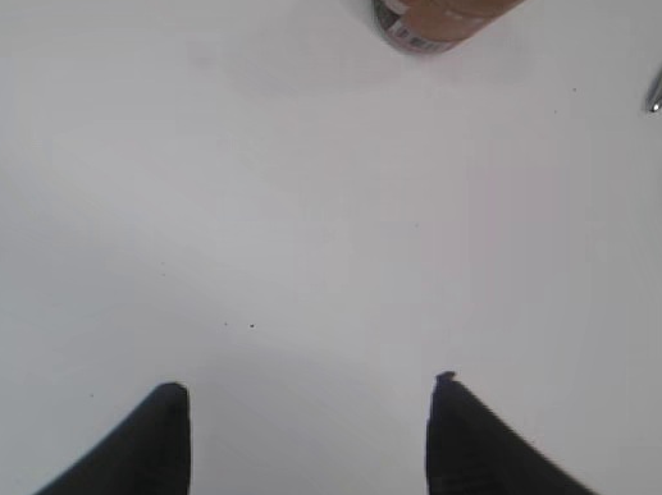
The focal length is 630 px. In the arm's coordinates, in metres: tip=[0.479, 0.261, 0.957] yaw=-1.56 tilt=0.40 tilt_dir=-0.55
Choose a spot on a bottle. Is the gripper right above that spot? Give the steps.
Bottle: pixel (424, 13)
Where the gripper would land: (219, 316)
Offset right in the image ≈ 0.082 m
Offset up in the image ≈ 0.134 m
Image right, in the arm's axes = (cos(yaw), sin(yaw)) = (cos(-1.56), sin(-1.56)) = (0.011, -1.000)
Image up, in the arm's axes = (-sin(yaw), cos(yaw)) = (1.000, 0.011)
Move = offset right * image right + offset up * image up = 0.082 * (0.011, -1.000) + 0.134 * (1.000, 0.011) = (0.135, -0.081) m
Goal = tip + move = (0.479, 0.261) + (0.135, -0.081) = (0.614, 0.180) m
Distance to move = sqrt(0.135^2 + (-0.081)^2) = 0.157 m
Lined up (within 0.02 m)? 0.157 >= 0.02, so no
